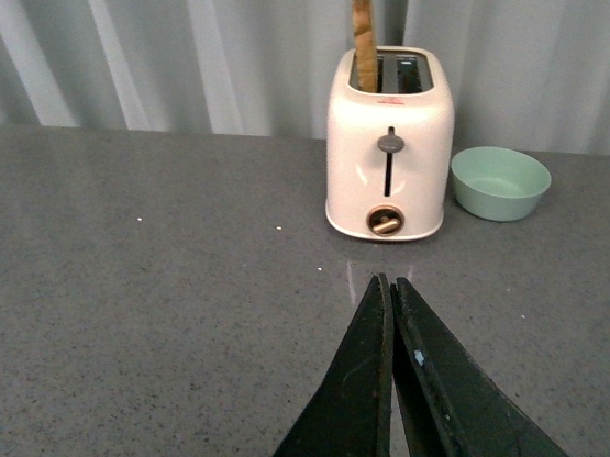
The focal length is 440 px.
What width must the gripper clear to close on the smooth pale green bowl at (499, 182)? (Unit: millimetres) 111
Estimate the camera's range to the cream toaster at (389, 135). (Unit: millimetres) 400
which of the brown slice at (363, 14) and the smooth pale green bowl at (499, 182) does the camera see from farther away smooth pale green bowl
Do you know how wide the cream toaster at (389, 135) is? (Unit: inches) 4.9
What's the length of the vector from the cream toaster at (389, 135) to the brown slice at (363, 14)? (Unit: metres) 0.140
